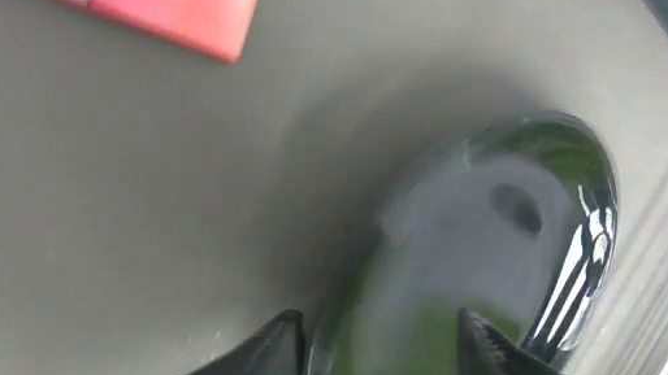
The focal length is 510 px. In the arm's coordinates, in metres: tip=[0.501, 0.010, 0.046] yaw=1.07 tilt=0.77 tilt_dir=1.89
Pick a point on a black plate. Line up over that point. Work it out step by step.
Black plate: at (472, 282)
Going straight down, the gripper lands at: (360, 309)
Offset right in the image ≈ 0.044 m
Offset up in the image ≈ 0.000 m
Image right, in the arm's axes = (cos(yaw), sin(yaw)) = (cos(1.07), sin(1.07)) = (0.480, 0.877)
Image up, in the arm's axes = (-sin(yaw), cos(yaw)) = (-0.877, 0.480)
Move = offset right × image right + offset up × image up = 0.044 × (0.480, 0.877) + 0.000 × (-0.877, 0.480) = (0.021, 0.039) m
New position = tip + move = (0.501, 0.010) + (0.021, 0.039) = (0.522, 0.049) m
Length of the move = √(0.021² + 0.039²) = 0.044 m
Lined up before moving (within 0.02 m)? 0.044 ≥ 0.02, so no
